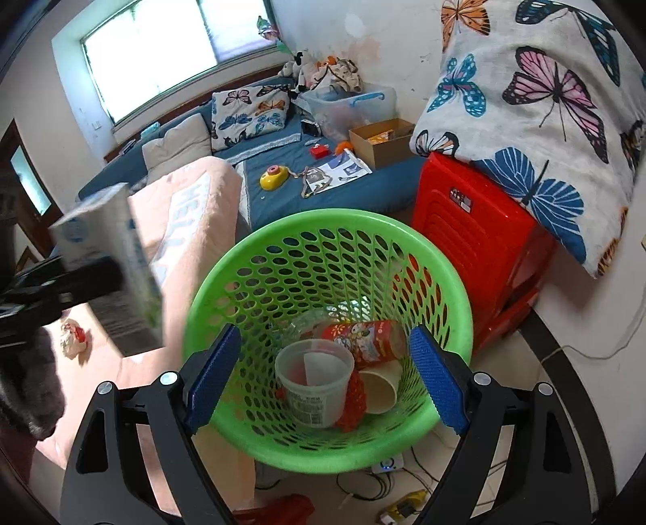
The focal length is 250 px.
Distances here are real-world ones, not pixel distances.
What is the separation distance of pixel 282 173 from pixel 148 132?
1.64 metres

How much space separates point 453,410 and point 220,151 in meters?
1.86

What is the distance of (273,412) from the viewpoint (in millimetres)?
246

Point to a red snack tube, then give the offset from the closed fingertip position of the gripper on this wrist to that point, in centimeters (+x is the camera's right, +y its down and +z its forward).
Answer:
(363, 335), offset (5.0, 6.2, 18.5)

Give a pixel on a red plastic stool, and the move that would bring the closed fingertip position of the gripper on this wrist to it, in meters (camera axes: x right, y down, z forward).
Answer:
[477,242], offset (0.268, -0.068, 0.254)

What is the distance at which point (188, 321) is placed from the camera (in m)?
0.23

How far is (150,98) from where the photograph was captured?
1.72m

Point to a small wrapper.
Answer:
(75,335)

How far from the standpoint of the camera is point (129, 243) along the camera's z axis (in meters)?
0.12

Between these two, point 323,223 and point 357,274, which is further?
point 357,274

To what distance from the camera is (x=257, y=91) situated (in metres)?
1.47

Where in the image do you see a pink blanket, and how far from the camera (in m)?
(182, 218), 0.372 m

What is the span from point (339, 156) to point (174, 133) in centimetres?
137.9

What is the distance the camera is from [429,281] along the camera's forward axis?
0.794ft

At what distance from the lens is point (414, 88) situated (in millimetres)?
750

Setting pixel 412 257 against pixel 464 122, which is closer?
pixel 412 257

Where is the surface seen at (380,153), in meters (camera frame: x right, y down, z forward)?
(0.199, -0.389, 0.831)

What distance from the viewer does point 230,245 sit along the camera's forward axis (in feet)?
1.28

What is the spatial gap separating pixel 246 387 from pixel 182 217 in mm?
297

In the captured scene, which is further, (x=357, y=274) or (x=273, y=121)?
(x=273, y=121)

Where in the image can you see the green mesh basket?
(226, 291)

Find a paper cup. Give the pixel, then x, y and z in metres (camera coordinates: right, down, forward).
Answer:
[380,392], at (0.075, 0.181, 0.302)

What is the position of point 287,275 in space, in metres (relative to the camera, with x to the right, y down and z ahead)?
(-0.051, 0.020, 0.335)
